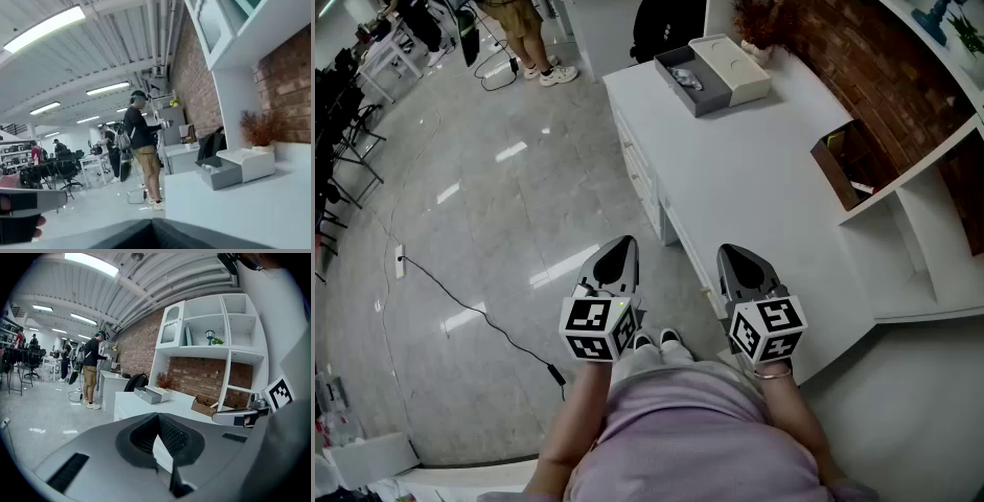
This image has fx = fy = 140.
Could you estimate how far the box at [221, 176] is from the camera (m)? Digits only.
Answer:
0.43
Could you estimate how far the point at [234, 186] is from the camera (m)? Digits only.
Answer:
0.43
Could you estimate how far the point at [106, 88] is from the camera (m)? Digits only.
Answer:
3.63
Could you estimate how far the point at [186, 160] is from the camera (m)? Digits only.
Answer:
1.56
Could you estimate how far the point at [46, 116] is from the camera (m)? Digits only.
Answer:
3.83
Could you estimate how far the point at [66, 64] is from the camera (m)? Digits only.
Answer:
2.71
